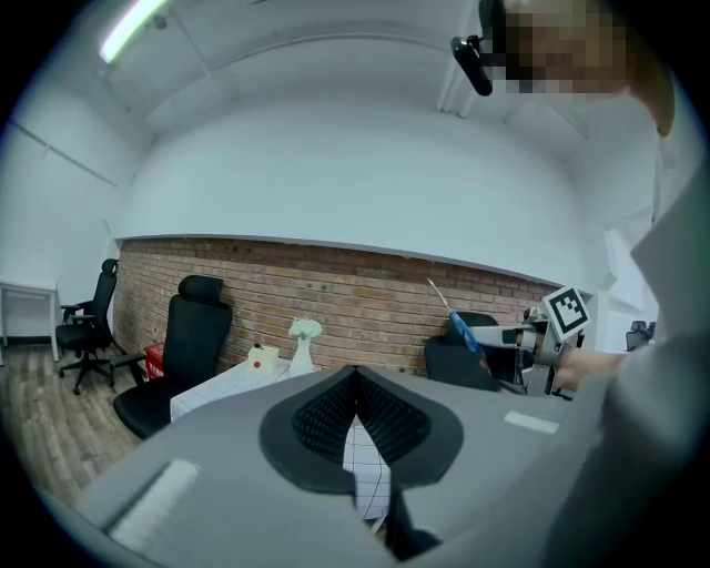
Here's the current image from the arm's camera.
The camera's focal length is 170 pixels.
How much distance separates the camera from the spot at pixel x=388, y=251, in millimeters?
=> 836 millimeters
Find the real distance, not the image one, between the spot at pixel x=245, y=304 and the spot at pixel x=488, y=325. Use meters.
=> 1.413 meters
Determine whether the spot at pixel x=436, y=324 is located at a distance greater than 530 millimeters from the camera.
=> yep
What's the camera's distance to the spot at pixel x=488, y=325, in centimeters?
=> 75.4 centimeters
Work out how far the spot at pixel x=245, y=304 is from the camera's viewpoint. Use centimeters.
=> 92.3 centimeters
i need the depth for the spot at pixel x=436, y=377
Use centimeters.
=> 72.2 centimeters
